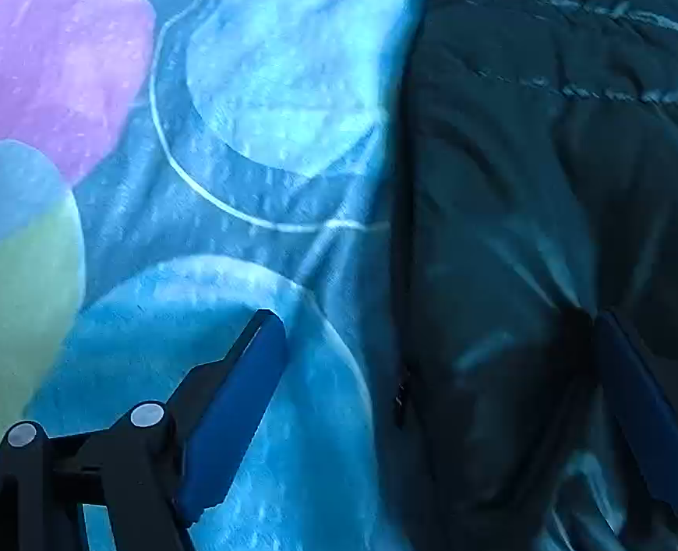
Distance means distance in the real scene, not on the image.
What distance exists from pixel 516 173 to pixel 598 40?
0.08 metres

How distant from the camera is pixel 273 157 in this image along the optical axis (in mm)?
142

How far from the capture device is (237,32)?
162 mm

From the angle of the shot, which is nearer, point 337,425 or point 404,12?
point 337,425

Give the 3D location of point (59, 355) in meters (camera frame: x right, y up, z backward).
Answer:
(-0.081, -0.026, -0.120)

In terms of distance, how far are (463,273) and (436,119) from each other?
48mm

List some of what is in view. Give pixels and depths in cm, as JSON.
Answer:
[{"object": "jacket", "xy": [635, 127], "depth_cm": 12.4}]

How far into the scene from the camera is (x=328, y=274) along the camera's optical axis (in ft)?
0.42

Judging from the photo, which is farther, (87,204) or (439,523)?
(87,204)

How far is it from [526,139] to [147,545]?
13.2 cm

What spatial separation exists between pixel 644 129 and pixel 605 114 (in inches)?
0.55

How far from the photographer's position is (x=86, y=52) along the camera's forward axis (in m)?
0.16

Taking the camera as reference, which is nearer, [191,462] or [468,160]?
[191,462]

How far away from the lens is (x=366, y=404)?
0.12 m

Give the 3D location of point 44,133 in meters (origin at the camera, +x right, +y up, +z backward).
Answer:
(-0.109, 0.044, -0.145)

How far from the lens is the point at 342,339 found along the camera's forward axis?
12.3 cm

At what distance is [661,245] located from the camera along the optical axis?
0.11 m

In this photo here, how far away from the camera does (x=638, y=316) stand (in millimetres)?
103
